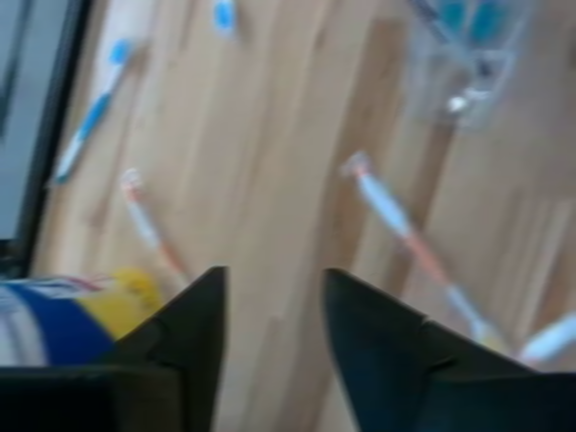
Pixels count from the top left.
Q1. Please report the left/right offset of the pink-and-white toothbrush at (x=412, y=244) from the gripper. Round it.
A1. right 13 centimetres

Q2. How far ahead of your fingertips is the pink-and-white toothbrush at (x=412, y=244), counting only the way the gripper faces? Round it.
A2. approx. 20 centimetres

